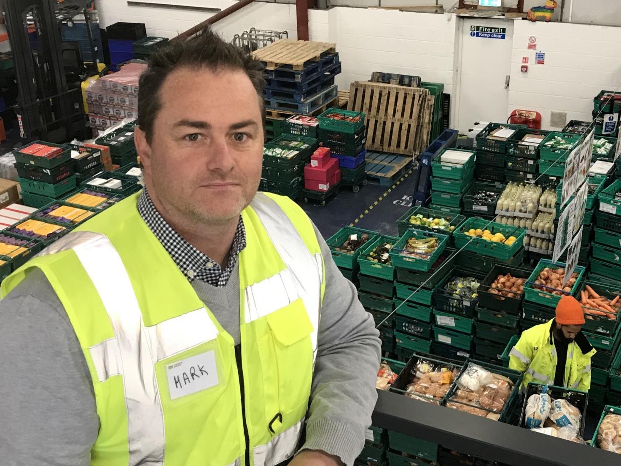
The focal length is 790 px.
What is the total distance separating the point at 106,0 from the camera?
1841cm

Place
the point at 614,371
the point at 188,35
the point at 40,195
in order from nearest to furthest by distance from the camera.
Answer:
1. the point at 188,35
2. the point at 614,371
3. the point at 40,195

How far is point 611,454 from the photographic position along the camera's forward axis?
1.47 m

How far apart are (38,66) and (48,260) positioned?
14405 mm

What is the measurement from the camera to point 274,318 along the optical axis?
1.71 metres

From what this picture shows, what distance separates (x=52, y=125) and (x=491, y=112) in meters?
8.44

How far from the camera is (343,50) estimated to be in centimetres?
1599

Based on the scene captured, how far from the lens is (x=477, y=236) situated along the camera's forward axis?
9.13m

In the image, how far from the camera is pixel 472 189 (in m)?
11.7

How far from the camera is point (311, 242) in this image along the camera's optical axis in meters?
1.93

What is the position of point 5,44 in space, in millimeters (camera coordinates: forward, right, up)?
(17843, -6850, 4219)

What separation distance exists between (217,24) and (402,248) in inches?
397

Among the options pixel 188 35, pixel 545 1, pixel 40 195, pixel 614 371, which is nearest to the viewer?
pixel 188 35

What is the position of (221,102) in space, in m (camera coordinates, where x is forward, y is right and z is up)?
(1.67, -0.19, 0.27)

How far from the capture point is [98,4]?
18569mm

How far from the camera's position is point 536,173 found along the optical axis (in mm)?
11385

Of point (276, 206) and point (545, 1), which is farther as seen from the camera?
point (545, 1)

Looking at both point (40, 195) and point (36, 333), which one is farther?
point (40, 195)

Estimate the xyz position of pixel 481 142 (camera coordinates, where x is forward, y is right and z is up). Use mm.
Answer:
(11553, 2500, 1318)

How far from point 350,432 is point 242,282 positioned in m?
0.41

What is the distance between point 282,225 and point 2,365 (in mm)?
751

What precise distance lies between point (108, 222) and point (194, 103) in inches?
12.1
